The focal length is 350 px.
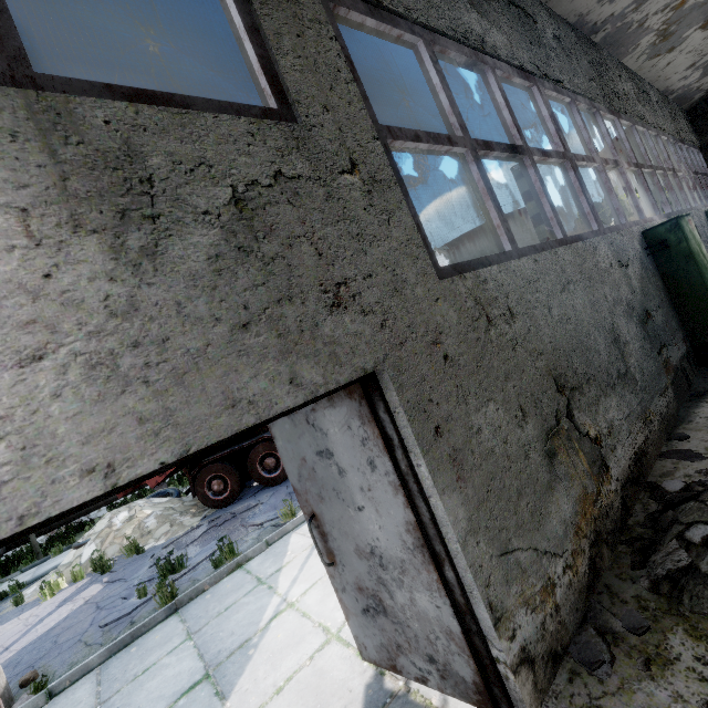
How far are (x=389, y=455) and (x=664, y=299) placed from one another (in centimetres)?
623

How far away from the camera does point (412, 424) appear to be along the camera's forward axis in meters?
2.07

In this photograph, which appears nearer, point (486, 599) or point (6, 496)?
point (6, 496)

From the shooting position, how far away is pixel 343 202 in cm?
222

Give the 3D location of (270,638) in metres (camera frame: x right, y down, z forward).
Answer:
(-0.90, 3.06, 3.80)

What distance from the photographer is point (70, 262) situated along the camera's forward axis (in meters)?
1.33

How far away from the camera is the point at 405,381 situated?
213 centimetres

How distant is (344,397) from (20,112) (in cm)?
196

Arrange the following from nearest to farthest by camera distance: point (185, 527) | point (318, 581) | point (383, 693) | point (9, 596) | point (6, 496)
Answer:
point (6, 496)
point (383, 693)
point (318, 581)
point (185, 527)
point (9, 596)

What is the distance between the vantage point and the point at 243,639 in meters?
3.96

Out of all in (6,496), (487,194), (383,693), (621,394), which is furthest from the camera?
(621,394)

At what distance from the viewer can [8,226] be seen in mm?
1254

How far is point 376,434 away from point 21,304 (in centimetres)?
175

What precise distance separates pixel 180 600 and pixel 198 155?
617 centimetres

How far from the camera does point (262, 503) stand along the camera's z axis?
29.2 ft

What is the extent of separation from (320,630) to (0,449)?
3.65 metres

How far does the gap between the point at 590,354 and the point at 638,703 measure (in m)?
2.73

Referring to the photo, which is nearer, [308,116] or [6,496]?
[6,496]

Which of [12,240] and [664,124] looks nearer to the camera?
[12,240]

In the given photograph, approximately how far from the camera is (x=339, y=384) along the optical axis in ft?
6.10

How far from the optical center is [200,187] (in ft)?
5.59

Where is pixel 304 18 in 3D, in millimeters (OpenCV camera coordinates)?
(-343, -2340, 2467)

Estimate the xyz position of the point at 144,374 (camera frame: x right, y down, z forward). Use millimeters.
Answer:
(-813, 79, 1373)
